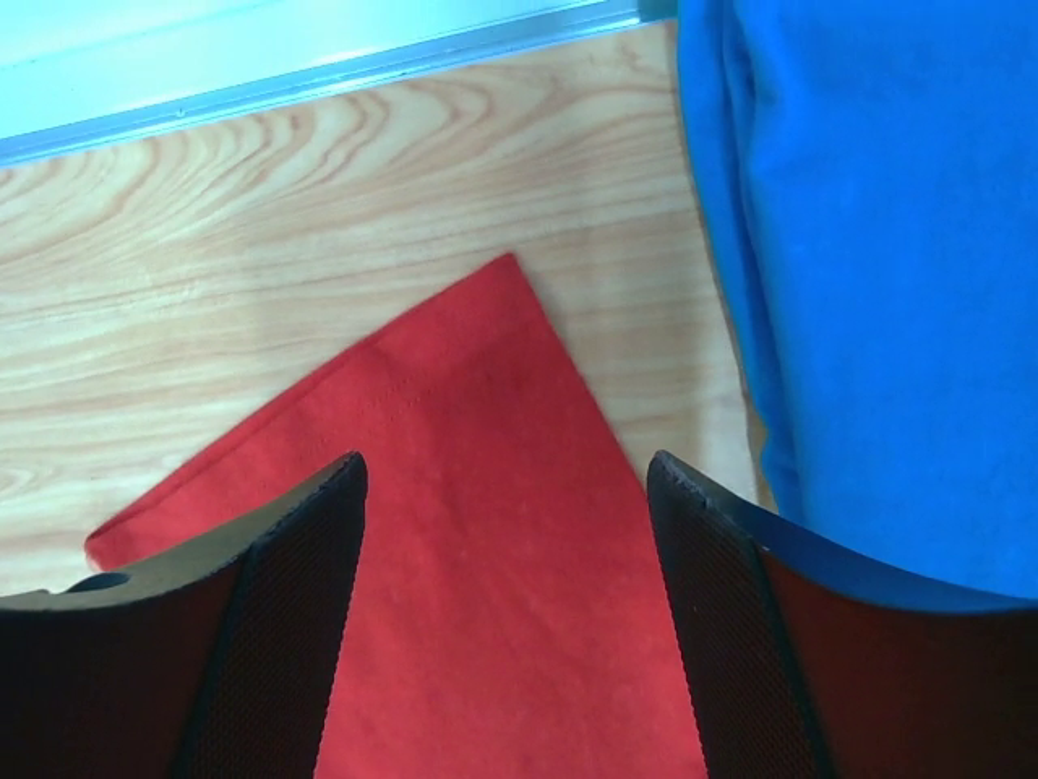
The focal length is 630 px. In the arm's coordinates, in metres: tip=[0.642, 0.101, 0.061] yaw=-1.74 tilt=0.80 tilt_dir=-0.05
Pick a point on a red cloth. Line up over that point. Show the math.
Red cloth: at (510, 648)
Going straight down, the gripper lands at: (522, 450)
Error right in the image ~ -0.004 m
Error up in the image ~ -0.061 m
Image right, in the arm's axes = (cos(yaw), sin(yaw)) = (cos(-1.74), sin(-1.74)) = (-0.168, -0.986)
Image up, in the arm's axes = (-sin(yaw), cos(yaw)) = (0.986, -0.168)
Move = error right * image right + error up * image up = -0.004 * (-0.168, -0.986) + (-0.061) * (0.986, -0.168) = (-0.059, 0.014) m
Target = tip + move = (0.642, 0.101) + (-0.059, 0.014) = (0.583, 0.115) m
Length of the move = sqrt((-0.059)**2 + 0.014**2) = 0.061 m
Lined up before moving (within 0.02 m)? 0.061 >= 0.02, so no
